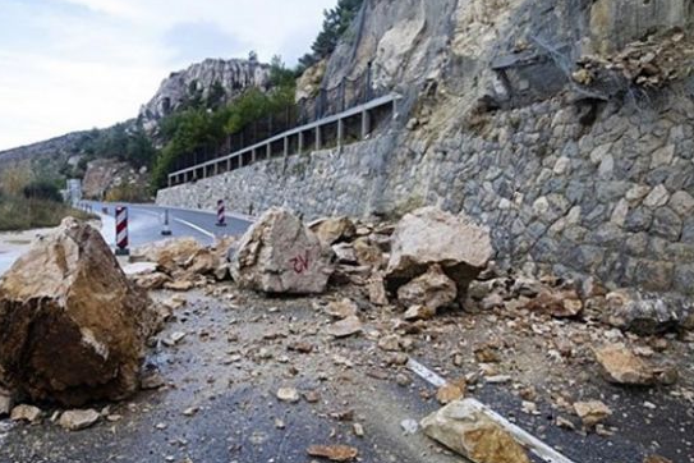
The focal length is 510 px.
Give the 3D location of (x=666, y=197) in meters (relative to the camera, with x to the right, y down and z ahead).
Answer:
(3.29, -0.35, 5.18)

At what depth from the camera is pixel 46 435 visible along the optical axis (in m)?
2.76

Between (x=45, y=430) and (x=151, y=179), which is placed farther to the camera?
(x=151, y=179)

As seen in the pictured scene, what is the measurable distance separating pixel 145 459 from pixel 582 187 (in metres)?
5.71

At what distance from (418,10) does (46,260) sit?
643 inches

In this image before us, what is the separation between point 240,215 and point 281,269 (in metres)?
20.0

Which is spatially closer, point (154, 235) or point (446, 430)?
point (446, 430)

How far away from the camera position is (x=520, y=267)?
696cm

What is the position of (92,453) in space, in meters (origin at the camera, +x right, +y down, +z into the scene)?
(-1.31, 1.14, 2.58)

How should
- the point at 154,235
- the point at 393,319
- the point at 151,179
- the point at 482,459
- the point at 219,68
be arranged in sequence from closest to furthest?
the point at 482,459
the point at 393,319
the point at 154,235
the point at 151,179
the point at 219,68

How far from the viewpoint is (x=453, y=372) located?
3733 mm

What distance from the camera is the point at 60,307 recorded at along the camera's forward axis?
297 centimetres

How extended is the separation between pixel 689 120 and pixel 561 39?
3054mm

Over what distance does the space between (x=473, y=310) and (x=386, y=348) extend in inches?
59.0

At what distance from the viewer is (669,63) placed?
5.47 metres

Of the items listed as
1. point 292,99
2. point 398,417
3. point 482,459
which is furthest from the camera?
point 292,99

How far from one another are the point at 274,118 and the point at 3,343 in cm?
2372

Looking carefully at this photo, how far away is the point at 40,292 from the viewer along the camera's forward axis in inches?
119

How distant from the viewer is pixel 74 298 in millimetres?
3050

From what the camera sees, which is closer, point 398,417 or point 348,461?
point 348,461

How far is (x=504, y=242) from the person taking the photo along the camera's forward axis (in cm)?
741

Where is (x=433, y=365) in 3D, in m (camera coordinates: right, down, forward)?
(0.68, 1.04, 3.88)

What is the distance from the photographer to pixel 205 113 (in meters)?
43.4
